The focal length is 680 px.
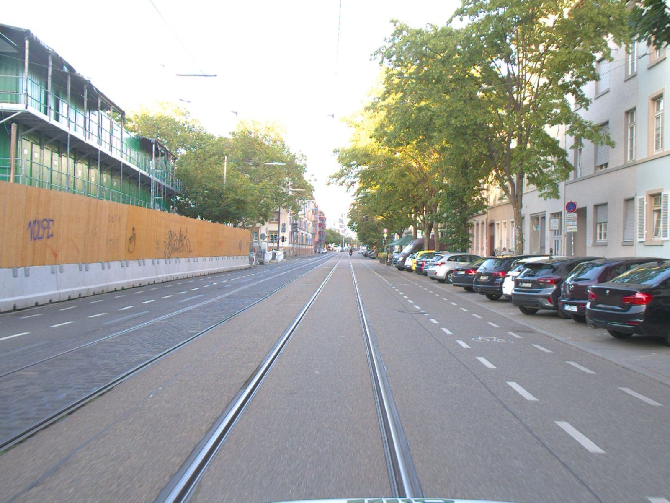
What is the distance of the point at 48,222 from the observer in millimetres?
19003

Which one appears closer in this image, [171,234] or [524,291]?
[524,291]

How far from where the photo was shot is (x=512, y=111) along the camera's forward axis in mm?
25911

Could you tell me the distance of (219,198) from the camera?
6450 cm

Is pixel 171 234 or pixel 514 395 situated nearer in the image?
pixel 514 395

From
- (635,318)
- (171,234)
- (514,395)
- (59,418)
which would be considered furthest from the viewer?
(171,234)

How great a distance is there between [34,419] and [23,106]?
24.3m

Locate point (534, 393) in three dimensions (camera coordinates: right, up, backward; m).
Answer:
(2.31, -1.56, -7.74)

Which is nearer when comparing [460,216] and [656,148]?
[656,148]

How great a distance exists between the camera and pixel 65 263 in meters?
20.3

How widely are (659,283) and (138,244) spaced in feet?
66.9

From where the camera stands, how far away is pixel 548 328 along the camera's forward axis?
14.8m

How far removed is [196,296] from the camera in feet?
74.4

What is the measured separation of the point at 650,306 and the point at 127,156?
34644 mm

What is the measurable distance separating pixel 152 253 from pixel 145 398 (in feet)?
74.5

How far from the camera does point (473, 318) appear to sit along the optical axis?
56.0 ft

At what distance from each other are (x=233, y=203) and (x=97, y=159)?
2651 centimetres

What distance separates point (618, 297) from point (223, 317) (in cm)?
870

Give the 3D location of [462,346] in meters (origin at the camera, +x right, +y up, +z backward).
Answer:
(2.16, -1.54, -11.42)

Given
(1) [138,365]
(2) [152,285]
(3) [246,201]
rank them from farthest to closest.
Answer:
(3) [246,201] → (2) [152,285] → (1) [138,365]

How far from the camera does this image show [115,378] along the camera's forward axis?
8352 millimetres

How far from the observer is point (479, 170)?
28.1 metres

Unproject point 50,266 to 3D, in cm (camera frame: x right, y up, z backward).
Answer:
(-794, -39, -1927)
